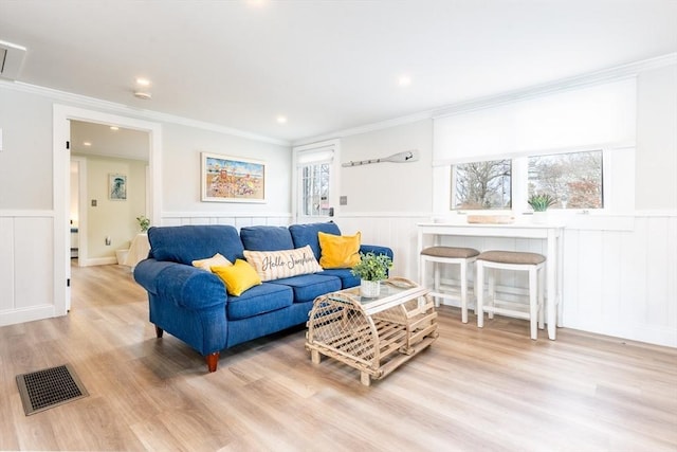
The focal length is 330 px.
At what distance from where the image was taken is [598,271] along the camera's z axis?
9.45 feet

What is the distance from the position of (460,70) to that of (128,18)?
8.04 ft

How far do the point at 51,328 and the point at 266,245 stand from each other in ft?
6.62

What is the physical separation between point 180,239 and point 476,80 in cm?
294

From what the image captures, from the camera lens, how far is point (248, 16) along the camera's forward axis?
6.69 feet

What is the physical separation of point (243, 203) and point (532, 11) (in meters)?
3.97

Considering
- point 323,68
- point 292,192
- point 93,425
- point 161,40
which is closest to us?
point 93,425

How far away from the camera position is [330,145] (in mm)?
4949

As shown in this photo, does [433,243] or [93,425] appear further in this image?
[433,243]

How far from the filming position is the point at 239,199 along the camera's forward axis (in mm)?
4785

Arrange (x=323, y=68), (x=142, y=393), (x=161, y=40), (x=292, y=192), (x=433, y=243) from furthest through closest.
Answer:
1. (x=292, y=192)
2. (x=433, y=243)
3. (x=323, y=68)
4. (x=161, y=40)
5. (x=142, y=393)

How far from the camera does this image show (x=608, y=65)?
2686 mm

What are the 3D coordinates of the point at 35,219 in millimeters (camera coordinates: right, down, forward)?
(-2939, -62, 3203)

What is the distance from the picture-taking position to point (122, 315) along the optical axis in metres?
3.35

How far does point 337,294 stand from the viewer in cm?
226

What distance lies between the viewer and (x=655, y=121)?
2.62m

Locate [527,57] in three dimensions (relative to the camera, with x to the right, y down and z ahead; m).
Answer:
(1.46, -1.30, 2.55)

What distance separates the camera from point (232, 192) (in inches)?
185

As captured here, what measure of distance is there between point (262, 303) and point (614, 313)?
2919 mm

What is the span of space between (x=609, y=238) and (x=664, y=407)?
4.85ft

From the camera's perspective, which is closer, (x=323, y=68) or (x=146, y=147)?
(x=323, y=68)

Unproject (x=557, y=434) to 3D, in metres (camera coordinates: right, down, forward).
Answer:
(1.03, 0.97, 1.54)
